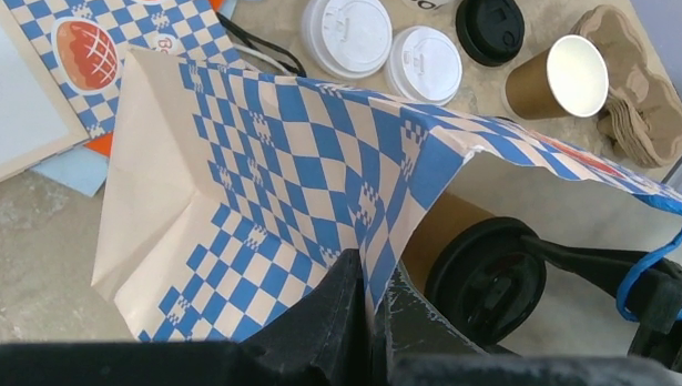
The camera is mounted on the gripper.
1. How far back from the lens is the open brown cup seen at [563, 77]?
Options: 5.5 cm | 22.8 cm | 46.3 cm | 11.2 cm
46.3 cm
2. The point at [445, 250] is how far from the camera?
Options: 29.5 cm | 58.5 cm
29.5 cm
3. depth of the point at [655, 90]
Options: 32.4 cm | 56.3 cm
56.3 cm
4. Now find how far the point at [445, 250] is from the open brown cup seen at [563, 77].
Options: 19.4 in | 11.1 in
11.1 in
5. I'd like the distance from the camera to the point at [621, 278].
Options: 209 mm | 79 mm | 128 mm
209 mm
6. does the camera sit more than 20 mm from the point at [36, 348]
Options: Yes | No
Yes
